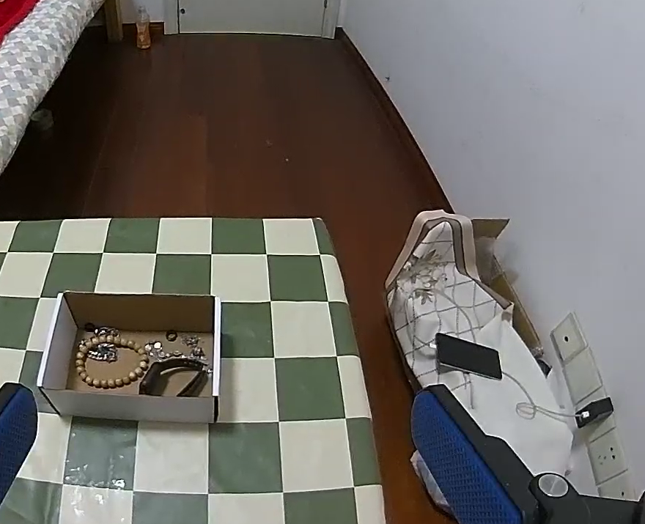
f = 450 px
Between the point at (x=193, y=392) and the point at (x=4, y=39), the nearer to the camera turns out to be the point at (x=193, y=392).
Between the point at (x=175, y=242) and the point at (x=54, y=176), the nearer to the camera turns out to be the point at (x=175, y=242).
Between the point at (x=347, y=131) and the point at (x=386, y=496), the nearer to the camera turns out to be the point at (x=386, y=496).
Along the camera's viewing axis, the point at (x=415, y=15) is 143 centimeters out.
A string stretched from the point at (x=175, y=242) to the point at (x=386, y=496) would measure 65 centimeters.
